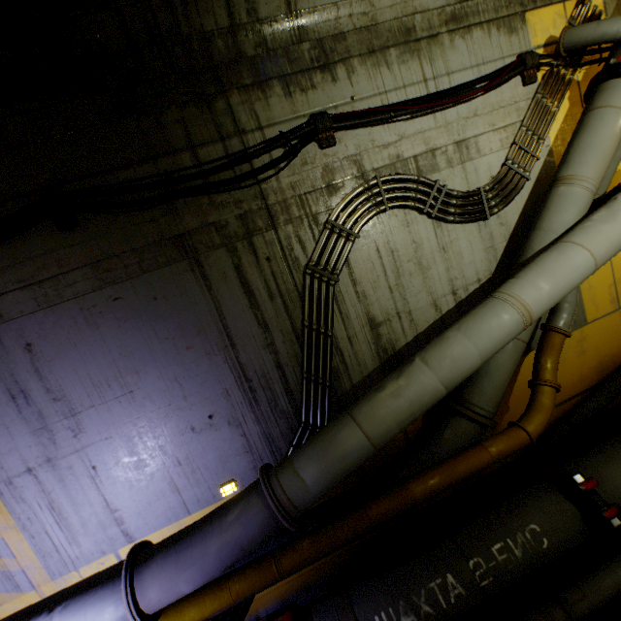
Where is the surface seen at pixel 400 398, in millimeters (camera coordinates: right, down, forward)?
(866, 847, 2996)

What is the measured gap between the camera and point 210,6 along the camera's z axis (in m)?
3.12

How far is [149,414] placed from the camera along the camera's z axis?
3662mm

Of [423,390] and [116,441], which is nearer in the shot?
[423,390]

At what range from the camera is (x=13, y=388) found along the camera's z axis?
11.0ft

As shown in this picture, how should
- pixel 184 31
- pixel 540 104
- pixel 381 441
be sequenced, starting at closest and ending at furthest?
pixel 381 441 → pixel 184 31 → pixel 540 104

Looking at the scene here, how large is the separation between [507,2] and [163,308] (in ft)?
19.2

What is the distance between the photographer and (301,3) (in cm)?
340

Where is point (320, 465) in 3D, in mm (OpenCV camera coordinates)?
(95, 1439, 2887)

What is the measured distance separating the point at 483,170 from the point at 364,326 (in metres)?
2.69

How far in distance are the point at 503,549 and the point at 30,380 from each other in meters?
5.53

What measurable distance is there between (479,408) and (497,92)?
13.6 feet

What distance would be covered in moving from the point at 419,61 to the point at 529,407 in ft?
14.6

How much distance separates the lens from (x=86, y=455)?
357 cm

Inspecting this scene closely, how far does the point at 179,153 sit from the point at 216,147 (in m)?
0.41

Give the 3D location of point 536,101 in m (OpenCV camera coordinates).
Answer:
(3.05, -2.82, 4.19)

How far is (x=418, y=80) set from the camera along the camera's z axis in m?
3.91

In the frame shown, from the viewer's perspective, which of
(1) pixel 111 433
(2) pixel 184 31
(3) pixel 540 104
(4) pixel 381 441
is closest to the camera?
(4) pixel 381 441

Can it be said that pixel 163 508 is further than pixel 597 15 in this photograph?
No

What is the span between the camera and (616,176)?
4699 millimetres

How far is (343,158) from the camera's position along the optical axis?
12.5 feet

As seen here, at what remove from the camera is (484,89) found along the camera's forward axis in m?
4.01
